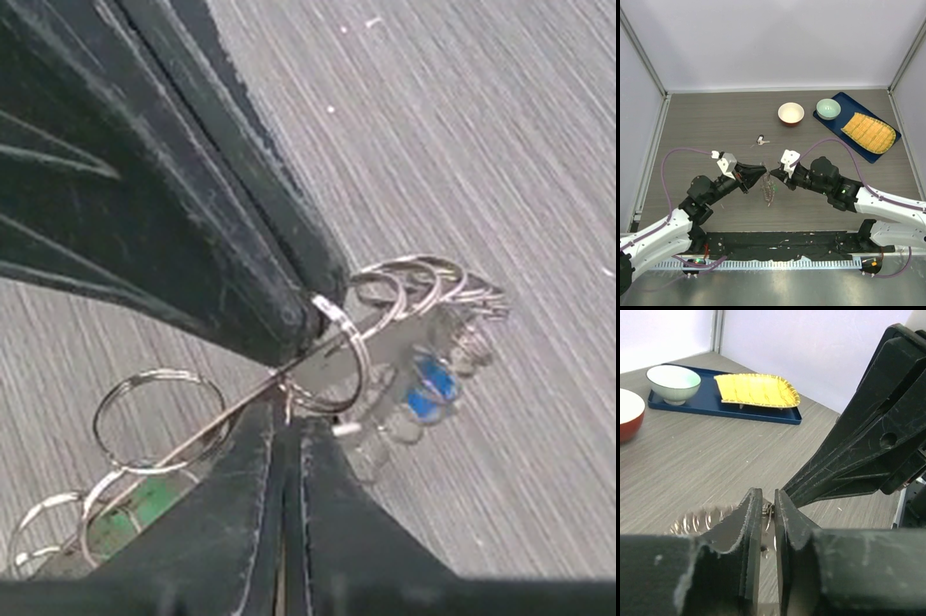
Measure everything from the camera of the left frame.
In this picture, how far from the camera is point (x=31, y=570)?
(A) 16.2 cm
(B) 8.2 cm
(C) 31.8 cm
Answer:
(C)
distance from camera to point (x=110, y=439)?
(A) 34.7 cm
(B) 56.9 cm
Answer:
(A)
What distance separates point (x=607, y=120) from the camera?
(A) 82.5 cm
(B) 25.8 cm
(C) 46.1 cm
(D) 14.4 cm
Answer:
(C)
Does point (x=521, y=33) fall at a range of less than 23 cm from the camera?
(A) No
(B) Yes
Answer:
(A)
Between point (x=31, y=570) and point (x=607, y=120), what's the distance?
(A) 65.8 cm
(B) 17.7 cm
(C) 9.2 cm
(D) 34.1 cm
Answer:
(D)
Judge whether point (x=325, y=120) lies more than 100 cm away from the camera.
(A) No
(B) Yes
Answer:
(A)
